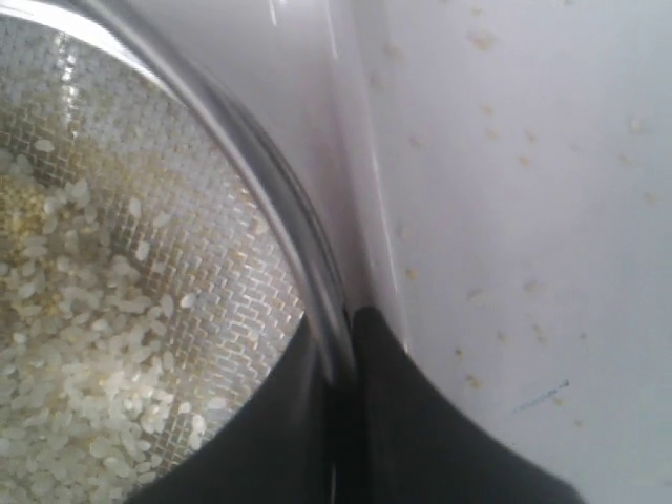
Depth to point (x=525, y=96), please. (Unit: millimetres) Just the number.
123
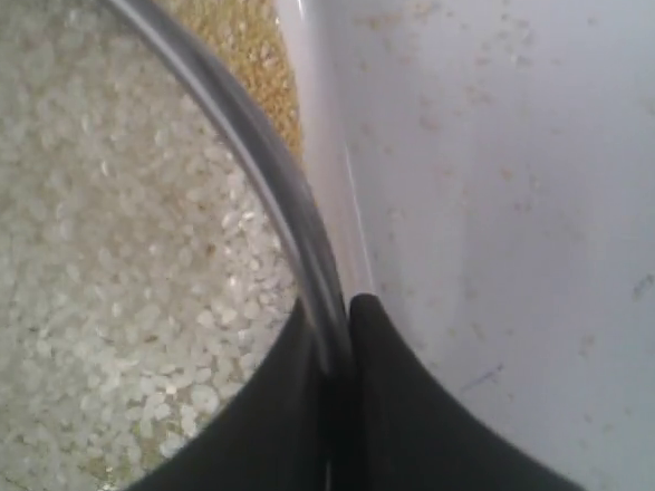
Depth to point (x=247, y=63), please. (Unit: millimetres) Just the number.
181
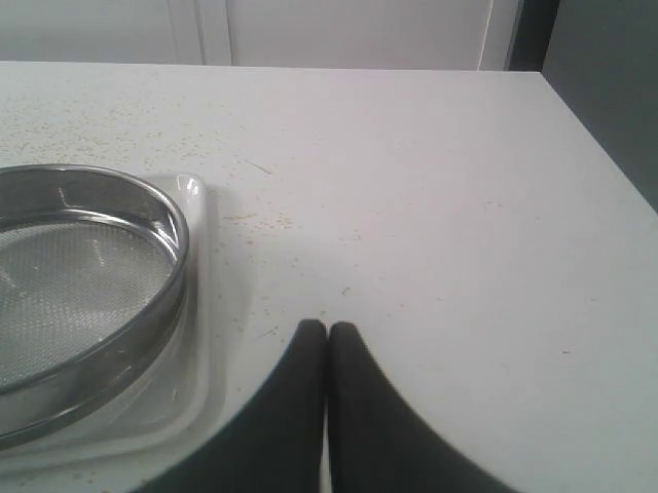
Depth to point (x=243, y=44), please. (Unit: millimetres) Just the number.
990
